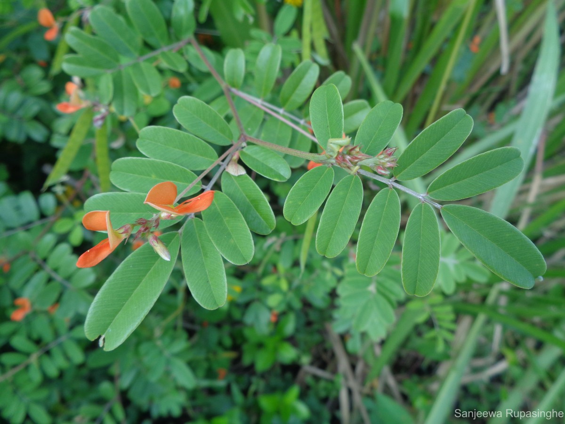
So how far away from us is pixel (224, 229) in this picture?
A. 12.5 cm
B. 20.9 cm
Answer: A
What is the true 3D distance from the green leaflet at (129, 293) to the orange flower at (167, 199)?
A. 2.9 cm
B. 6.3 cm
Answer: A
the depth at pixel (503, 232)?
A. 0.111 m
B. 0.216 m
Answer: A
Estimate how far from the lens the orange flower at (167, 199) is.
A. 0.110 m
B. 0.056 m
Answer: A
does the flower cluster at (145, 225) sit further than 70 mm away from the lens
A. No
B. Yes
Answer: B
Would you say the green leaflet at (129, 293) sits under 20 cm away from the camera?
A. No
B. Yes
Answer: B
